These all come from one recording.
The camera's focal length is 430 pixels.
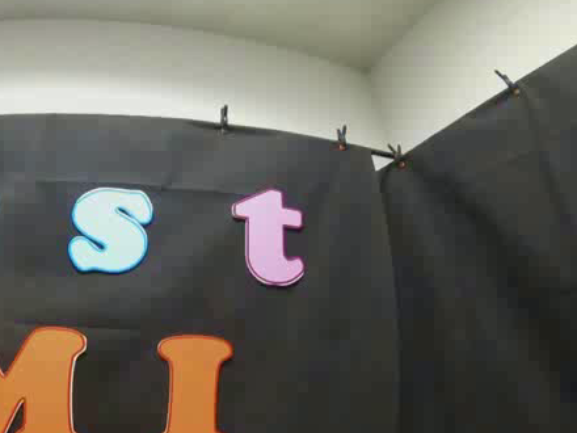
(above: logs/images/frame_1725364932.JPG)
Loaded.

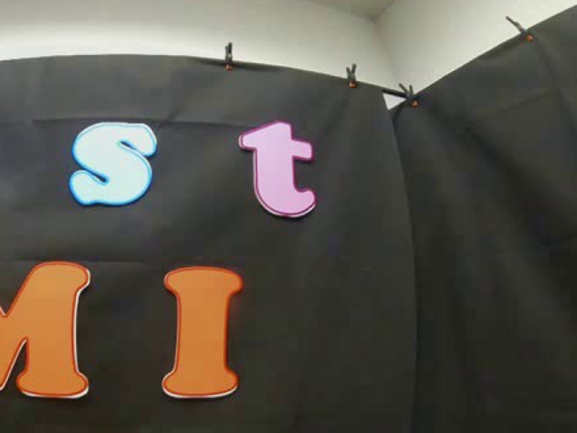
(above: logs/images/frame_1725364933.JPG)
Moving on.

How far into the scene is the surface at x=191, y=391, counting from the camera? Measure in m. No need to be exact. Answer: roughly 0.8 m
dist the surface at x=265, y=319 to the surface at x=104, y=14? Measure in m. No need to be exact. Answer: roughly 1.8 m
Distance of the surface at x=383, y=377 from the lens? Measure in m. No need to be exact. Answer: roughly 0.9 m
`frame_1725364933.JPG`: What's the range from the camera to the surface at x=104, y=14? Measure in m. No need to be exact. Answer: roughly 1.7 m
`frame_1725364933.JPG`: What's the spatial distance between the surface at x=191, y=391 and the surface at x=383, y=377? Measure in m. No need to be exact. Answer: roughly 0.5 m
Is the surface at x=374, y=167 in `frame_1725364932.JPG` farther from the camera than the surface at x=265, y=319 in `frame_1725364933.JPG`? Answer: yes
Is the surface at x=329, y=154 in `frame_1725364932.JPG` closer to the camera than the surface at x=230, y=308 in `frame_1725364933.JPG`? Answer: no
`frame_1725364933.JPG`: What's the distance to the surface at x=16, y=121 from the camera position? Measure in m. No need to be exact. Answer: roughly 0.9 m
